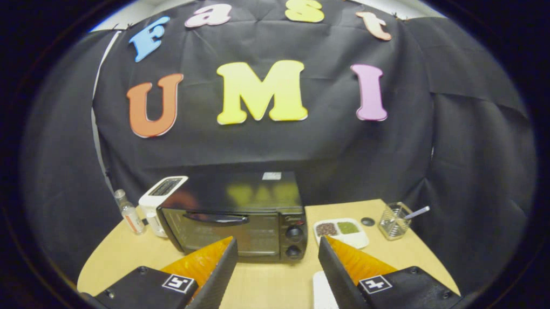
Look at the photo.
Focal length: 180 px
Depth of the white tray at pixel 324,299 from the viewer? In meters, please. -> Estimated at 0.225 meters.
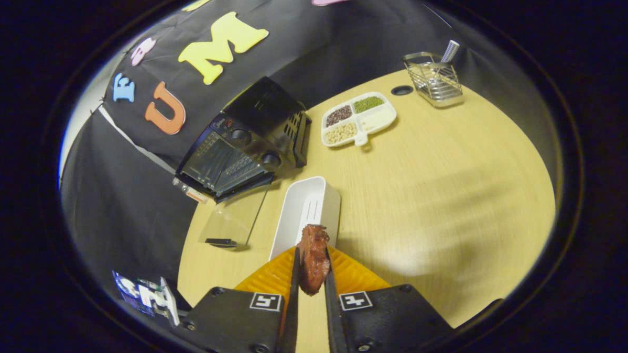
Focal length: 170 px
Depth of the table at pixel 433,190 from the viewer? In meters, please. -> Estimated at 0.165 meters.
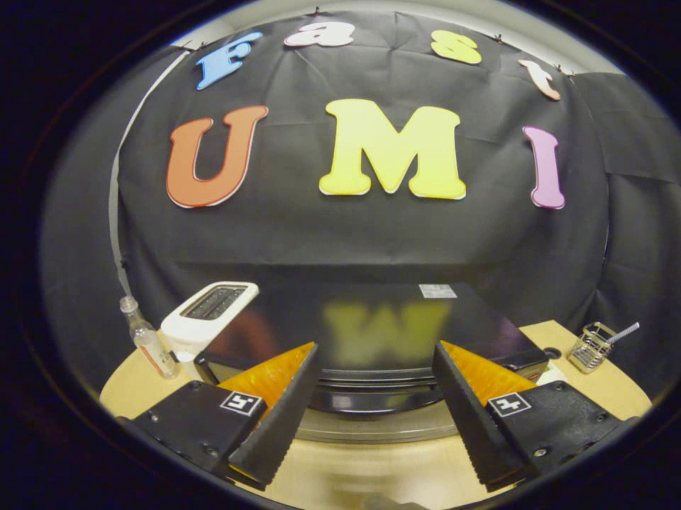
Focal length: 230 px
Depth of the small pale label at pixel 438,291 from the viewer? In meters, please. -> Estimated at 0.302 meters.
